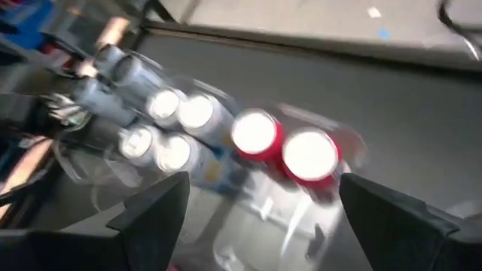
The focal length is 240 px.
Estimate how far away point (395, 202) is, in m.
0.073
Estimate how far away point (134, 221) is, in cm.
6.2
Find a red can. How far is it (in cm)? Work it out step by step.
Pixel: (312, 151)
Edge pixels: (297, 182), (328, 135)
Size in pixels = √((328 - 297)² + (182 - 135)²) = 56 px
True size ≈ 6.1 cm
Depth = focal length · true size / size in pixels = 240 · 6.1 / 56 = 26.1 cm
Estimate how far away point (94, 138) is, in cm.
62.1
